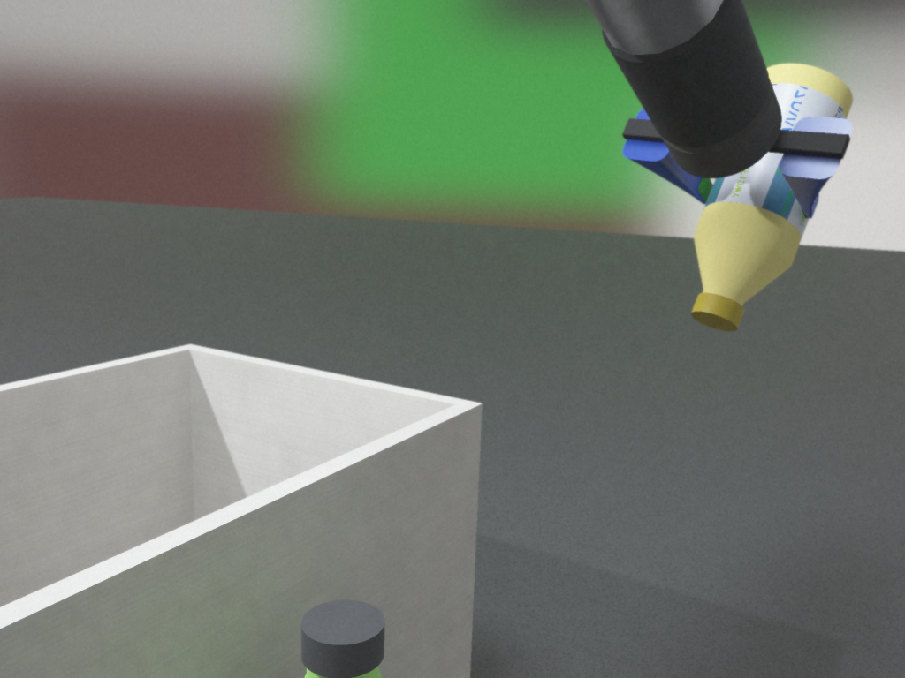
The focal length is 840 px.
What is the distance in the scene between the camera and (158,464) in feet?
2.049

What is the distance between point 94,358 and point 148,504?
953mm

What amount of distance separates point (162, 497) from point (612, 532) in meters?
0.450

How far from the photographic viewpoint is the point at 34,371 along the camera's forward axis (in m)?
1.385

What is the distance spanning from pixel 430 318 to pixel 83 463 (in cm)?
141.6

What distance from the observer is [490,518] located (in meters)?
0.878

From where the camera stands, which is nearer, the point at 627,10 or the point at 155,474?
the point at 627,10

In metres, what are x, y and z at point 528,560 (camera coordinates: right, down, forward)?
(0.071, 0.209, 0.790)

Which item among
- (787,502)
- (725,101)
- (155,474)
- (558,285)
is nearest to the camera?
(725,101)

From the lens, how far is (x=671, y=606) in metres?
0.715

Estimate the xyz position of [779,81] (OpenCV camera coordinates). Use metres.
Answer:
(0.210, -0.165, 0.537)

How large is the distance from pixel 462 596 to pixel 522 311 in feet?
5.222

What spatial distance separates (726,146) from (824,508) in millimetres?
634

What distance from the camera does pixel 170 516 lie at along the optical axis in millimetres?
641

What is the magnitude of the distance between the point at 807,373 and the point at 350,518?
1.343 meters

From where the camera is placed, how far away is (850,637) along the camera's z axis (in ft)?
2.222

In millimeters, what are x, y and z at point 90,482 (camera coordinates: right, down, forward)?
(-249, 99, 575)

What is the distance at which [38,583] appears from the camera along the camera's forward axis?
55.1 cm

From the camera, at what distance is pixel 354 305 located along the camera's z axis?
2090 millimetres

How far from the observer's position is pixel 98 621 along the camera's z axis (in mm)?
293

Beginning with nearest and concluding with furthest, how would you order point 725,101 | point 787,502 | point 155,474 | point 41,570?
point 725,101
point 41,570
point 155,474
point 787,502

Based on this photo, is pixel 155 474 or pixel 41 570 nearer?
pixel 41 570
